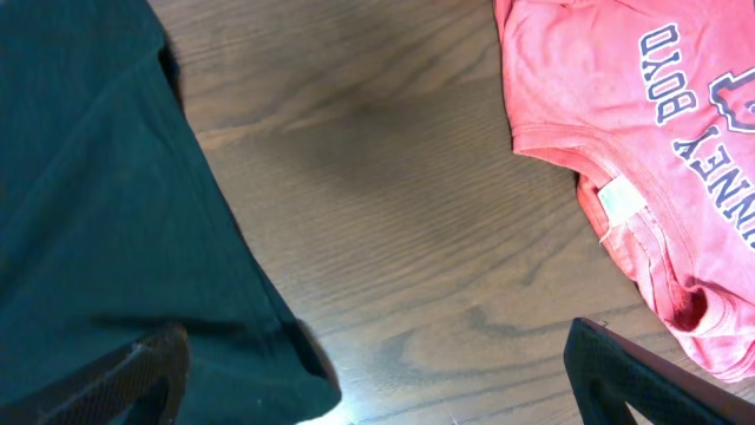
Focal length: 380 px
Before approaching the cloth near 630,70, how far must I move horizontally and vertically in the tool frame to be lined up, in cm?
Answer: 22.4 cm to the right, 4.5 cm up
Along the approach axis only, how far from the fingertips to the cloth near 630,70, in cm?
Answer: 28.5 cm
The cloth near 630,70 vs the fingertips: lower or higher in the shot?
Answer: higher
